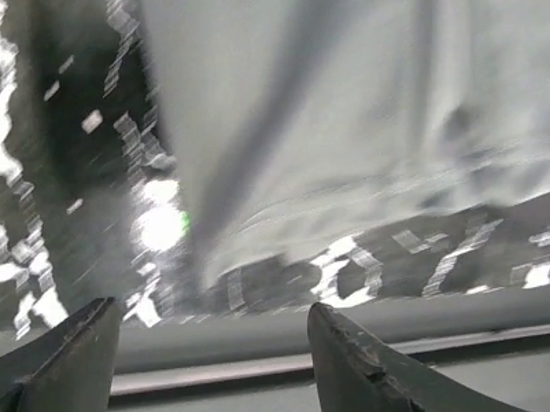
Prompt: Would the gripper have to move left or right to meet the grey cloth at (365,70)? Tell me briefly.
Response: Relative to the end effector, the grey cloth at (365,70) falls on the right.

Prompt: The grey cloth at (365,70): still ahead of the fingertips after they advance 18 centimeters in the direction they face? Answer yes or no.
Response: No.

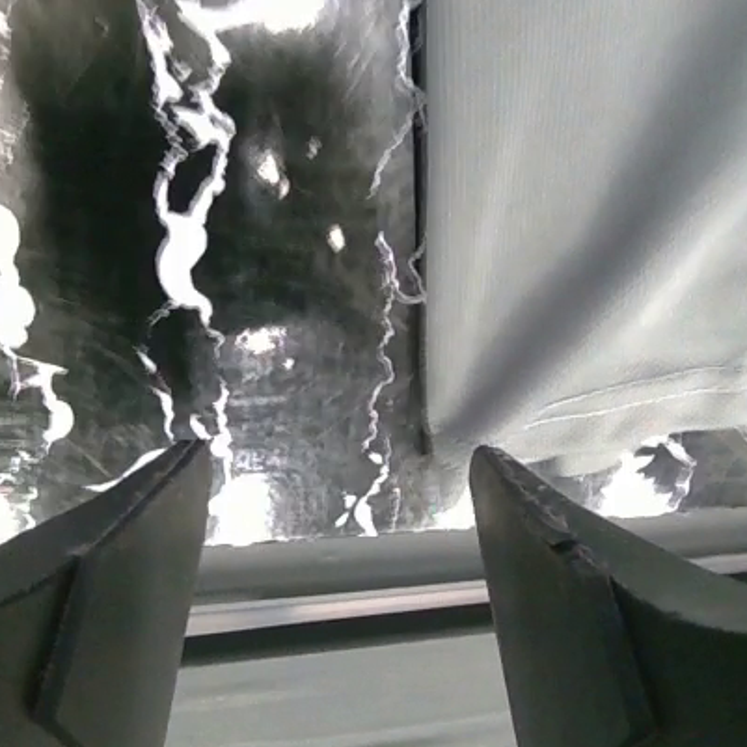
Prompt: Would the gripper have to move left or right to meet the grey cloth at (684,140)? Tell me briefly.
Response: Relative to the end effector, the grey cloth at (684,140) falls on the right.

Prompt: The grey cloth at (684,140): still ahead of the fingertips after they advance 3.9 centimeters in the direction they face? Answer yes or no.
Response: Yes.

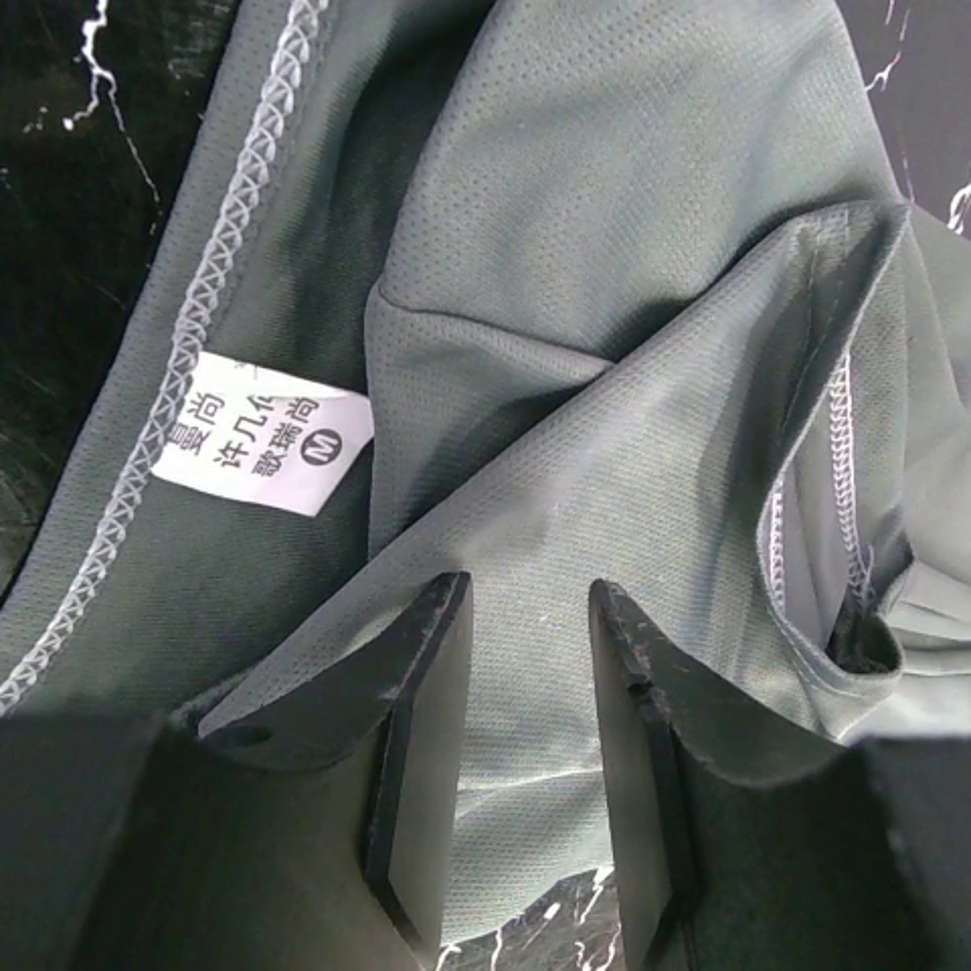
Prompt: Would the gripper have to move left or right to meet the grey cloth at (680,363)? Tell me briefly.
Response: Relative to the end effector, the grey cloth at (680,363) falls on the right.

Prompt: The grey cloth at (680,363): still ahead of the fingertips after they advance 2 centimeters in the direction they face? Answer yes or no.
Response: Yes.

